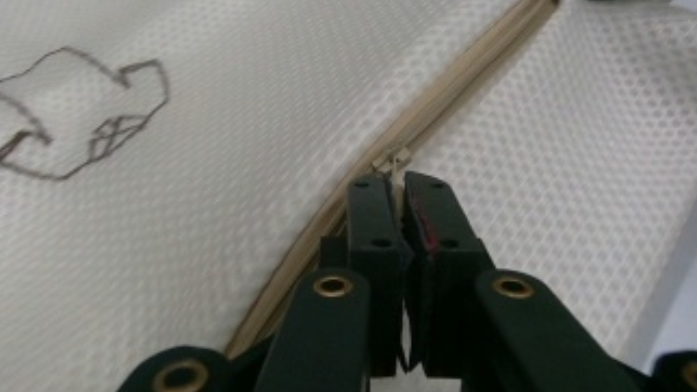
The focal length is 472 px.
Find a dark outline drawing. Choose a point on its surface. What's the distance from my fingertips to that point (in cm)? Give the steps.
Where the fingertips would meet: at (388, 217), depth ≈ 11.4 cm
Dark outline drawing: at (74, 115), depth ≈ 17.0 cm
Ahead = object depth − fingertip depth = 17.0 − 11.4 = 5.6 cm
Right of the fingertips ≈ -10.9 cm
Down from the fingertips ≈ -3.3 cm
Straight-line distance = √(ahead² + right² + down²) = √(5.6² + (-10.9)² + (-3.3)²) = 12.7 cm
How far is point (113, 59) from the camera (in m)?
0.191
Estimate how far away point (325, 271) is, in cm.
7.3
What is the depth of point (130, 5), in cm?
21.7
